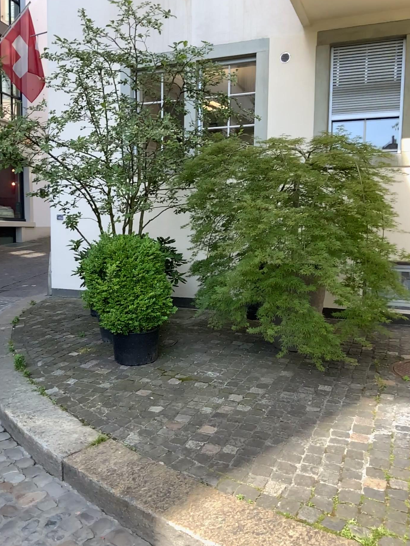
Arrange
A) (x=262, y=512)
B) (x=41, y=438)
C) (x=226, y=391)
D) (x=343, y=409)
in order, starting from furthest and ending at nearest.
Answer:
(x=226, y=391), (x=343, y=409), (x=41, y=438), (x=262, y=512)

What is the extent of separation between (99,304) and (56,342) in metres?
0.99

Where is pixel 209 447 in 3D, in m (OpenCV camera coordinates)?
(0.02, 0.94, 2.57)

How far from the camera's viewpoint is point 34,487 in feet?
7.94

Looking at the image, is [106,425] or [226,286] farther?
[226,286]

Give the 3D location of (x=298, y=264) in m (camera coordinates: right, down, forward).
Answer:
(0.70, -0.07, 3.54)

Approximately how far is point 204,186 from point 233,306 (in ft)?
3.39

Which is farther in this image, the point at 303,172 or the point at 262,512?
the point at 303,172

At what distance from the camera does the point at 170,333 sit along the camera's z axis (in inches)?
188

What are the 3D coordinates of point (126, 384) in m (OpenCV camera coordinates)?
(-0.57, 0.81, 3.48)

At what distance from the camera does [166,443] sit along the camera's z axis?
2.63m

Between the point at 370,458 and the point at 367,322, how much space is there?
5.03 feet

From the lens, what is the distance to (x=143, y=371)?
3.76 meters

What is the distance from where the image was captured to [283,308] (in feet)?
12.3

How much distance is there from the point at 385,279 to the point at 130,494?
99.1 inches

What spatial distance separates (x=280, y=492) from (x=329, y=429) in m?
0.69

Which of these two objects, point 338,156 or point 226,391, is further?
point 338,156

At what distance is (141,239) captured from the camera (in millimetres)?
3997

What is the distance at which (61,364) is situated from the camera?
3904 millimetres

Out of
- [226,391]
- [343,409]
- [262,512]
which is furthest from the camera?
[226,391]

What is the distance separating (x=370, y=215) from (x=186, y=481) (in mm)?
2373

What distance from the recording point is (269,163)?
3.62m

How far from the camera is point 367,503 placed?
2094 millimetres
